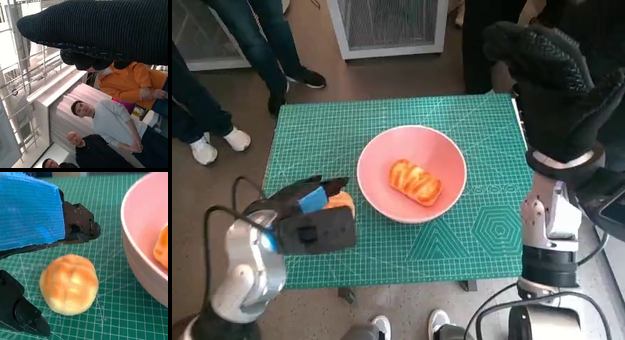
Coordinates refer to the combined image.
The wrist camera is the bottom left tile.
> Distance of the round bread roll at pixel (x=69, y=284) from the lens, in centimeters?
17.5
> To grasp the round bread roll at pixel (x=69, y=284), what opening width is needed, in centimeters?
7.0
